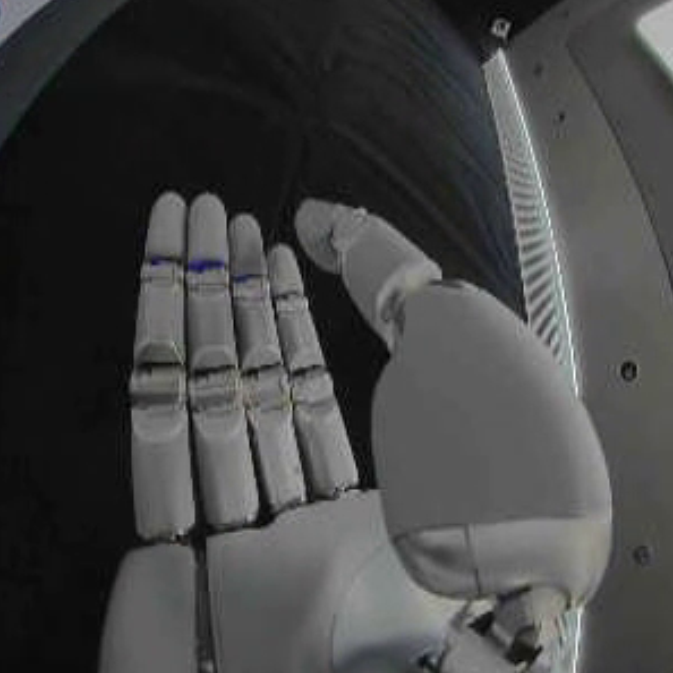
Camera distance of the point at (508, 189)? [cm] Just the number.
188

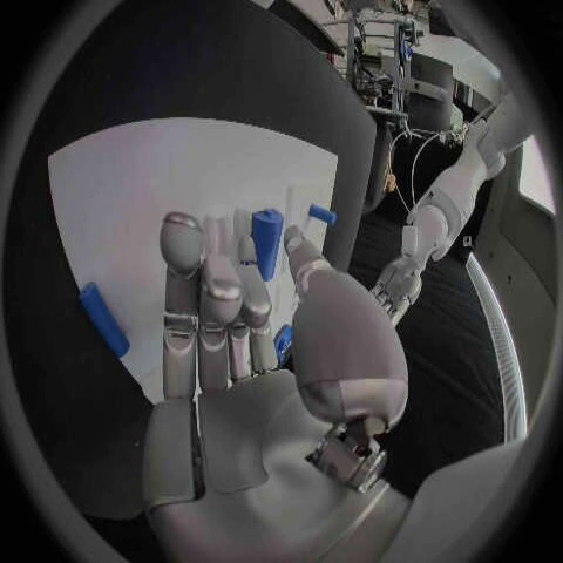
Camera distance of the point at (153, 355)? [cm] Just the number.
12

